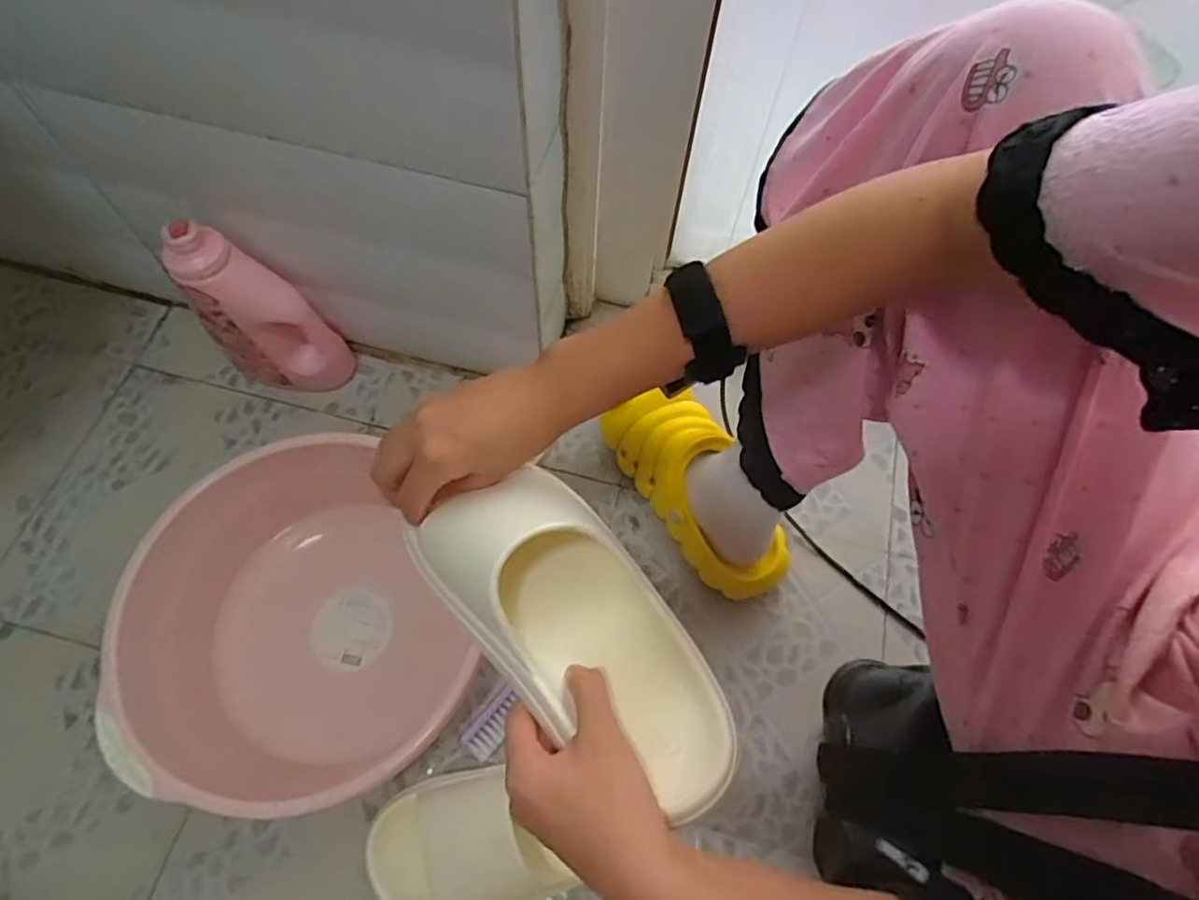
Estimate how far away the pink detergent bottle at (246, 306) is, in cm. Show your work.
Edge pixels: (168, 223), (326, 391)
Real size ≈ 23.8 cm
Apparent size = √((326 - 168)² + (391 - 223)²) = 231 px
Focal length ≈ 640 px
Distance from the camera = focal length × real size / apparent size = 640 × 23.8 / 231 = 65.9 cm
